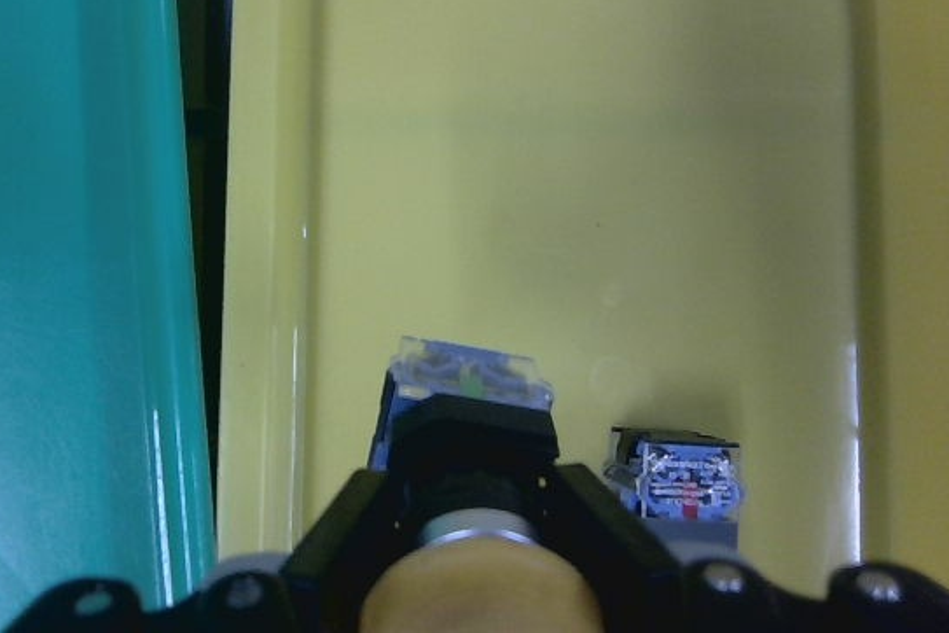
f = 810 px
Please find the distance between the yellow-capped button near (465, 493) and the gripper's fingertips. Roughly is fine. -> About 2 centimetres straight-line.
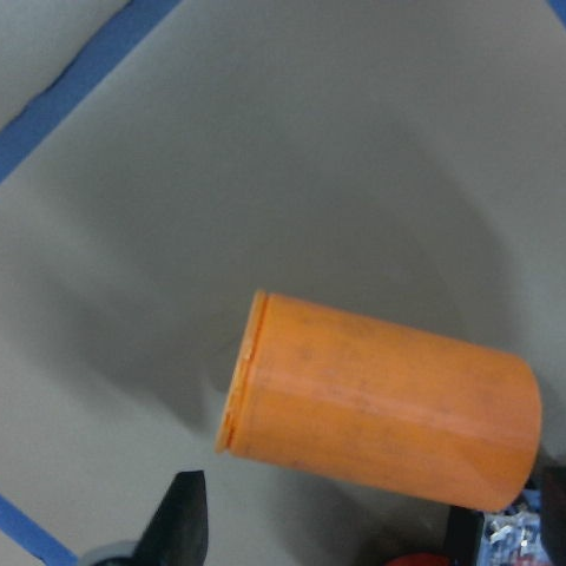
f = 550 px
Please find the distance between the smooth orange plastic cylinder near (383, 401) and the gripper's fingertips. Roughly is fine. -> About 4 centimetres straight-line.
